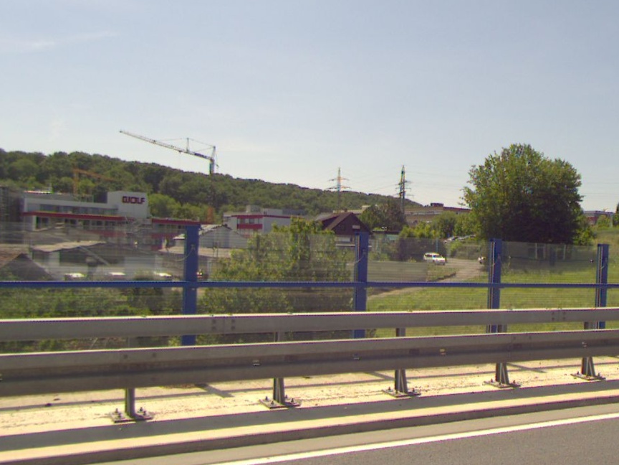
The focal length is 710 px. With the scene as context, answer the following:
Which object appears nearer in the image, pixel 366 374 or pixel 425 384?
pixel 425 384

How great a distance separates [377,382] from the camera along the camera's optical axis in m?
7.23

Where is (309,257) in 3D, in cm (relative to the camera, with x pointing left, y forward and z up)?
(-12, 4175, -145)

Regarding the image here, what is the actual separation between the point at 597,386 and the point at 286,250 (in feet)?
106

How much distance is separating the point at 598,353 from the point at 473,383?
299 cm

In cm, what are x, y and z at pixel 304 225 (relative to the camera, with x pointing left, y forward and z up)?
(13, 4067, 35)

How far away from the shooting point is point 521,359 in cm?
862

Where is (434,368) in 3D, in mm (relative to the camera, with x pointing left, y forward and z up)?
(-1449, 7981, -1509)

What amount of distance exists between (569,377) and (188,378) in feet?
13.8

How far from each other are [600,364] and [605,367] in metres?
0.13

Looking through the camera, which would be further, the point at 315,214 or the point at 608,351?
the point at 315,214

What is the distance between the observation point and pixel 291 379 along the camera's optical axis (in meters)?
7.28

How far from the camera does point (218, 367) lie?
618 cm

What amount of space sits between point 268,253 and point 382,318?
33.3 m

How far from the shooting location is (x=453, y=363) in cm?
835

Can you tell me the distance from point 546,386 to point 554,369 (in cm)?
101

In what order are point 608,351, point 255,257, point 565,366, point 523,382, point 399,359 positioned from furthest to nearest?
point 255,257, point 608,351, point 565,366, point 523,382, point 399,359

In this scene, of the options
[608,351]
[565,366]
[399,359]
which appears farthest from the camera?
[608,351]

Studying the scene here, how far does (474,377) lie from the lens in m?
7.49

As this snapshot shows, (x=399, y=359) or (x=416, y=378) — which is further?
(x=416, y=378)

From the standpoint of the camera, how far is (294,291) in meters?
39.1

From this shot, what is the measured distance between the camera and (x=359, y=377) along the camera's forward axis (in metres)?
7.38

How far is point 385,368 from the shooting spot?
796 centimetres
